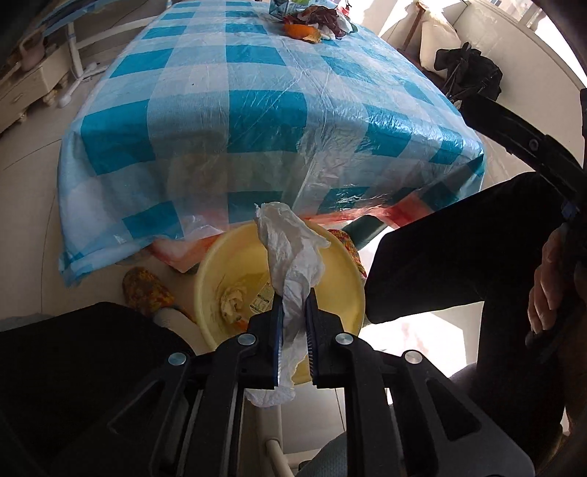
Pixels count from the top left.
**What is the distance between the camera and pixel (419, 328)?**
0.738 m

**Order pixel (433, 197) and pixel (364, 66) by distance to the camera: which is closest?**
pixel (364, 66)

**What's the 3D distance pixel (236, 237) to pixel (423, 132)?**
0.255 m

